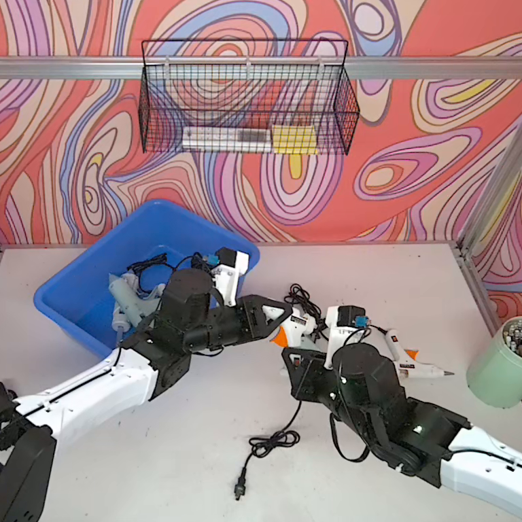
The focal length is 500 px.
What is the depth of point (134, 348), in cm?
63.3
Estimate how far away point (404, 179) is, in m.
1.140
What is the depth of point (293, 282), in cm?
112.7
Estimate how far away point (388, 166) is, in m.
1.109
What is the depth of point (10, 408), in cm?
48.2
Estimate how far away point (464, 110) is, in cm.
101.0
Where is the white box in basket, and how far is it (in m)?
(238, 138), 0.848 m
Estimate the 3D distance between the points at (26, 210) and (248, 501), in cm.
82.0
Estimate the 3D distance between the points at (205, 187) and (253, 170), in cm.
11.8
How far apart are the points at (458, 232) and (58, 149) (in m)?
0.980
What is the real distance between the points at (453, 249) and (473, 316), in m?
0.215
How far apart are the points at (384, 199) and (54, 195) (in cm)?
77.2
